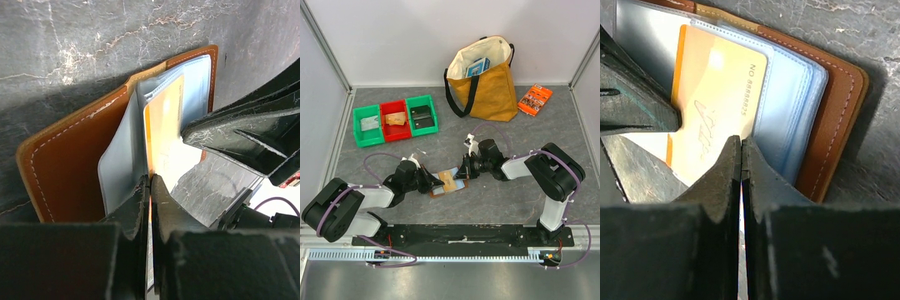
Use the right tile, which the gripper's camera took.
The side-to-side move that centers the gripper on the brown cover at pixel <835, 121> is 3.5 cm right.
